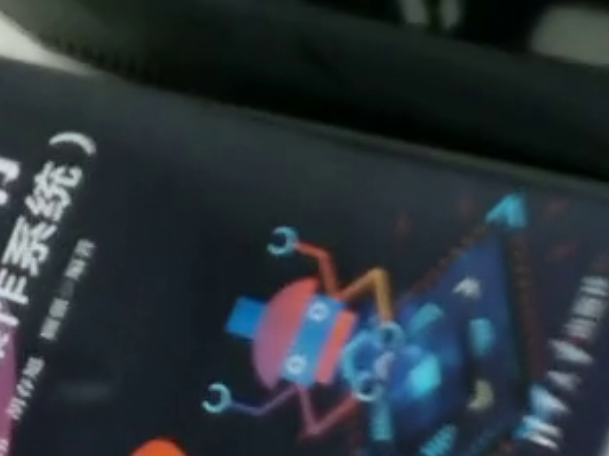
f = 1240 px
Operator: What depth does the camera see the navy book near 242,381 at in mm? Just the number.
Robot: 275
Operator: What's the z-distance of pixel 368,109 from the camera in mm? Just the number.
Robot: 311
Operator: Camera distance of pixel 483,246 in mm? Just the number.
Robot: 260
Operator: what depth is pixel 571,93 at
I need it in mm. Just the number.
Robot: 236
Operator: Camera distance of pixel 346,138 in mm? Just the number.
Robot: 290
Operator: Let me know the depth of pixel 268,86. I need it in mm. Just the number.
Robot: 340
